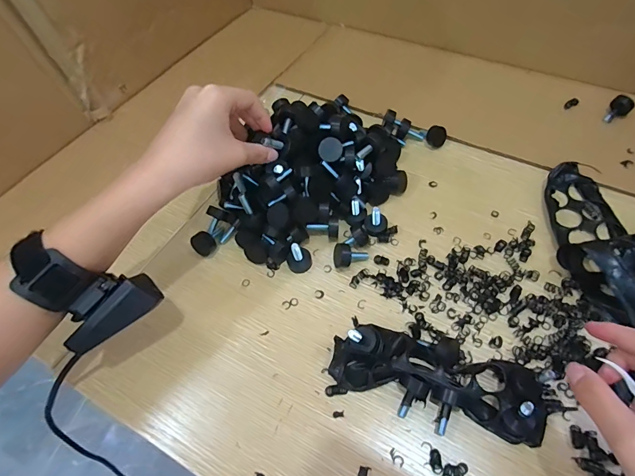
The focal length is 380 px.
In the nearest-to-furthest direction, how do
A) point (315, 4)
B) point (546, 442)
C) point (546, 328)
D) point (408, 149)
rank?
point (546, 442), point (546, 328), point (408, 149), point (315, 4)

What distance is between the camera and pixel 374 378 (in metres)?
0.31

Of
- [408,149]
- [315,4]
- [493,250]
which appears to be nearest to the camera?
[493,250]

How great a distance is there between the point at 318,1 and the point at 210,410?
62.6 centimetres

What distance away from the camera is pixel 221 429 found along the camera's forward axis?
320 mm

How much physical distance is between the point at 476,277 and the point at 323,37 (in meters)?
0.48

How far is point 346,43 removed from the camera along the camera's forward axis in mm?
602

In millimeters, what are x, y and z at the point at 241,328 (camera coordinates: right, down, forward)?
(-69, 85, 364)

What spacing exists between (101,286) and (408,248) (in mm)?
271

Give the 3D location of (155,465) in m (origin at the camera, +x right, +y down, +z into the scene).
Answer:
(-0.399, 0.571, 0.996)

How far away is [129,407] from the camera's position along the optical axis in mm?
340

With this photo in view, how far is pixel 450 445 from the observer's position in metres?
0.28

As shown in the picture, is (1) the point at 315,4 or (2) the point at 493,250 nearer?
(2) the point at 493,250

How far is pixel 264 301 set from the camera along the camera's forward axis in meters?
0.38

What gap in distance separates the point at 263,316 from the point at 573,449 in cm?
27.7

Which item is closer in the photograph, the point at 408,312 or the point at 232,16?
the point at 408,312

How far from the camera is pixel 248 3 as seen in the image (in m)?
0.69

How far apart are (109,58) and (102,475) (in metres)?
0.98

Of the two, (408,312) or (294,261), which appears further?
(294,261)

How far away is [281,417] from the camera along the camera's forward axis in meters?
0.32

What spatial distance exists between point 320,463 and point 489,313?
0.19m

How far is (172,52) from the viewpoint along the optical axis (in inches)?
23.69

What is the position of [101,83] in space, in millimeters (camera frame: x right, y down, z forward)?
(-291, -210, 550)
